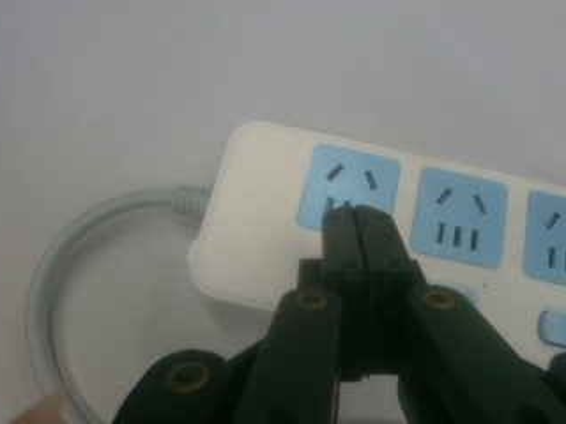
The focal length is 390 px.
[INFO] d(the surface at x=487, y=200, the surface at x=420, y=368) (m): 0.096
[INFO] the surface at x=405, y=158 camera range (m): 0.146
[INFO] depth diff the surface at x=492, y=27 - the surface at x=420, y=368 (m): 0.129
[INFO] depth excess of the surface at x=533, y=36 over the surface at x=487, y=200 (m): 0.053
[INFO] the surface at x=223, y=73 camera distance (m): 0.194
